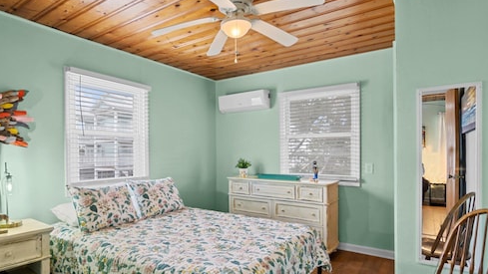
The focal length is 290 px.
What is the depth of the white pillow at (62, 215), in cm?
271.8
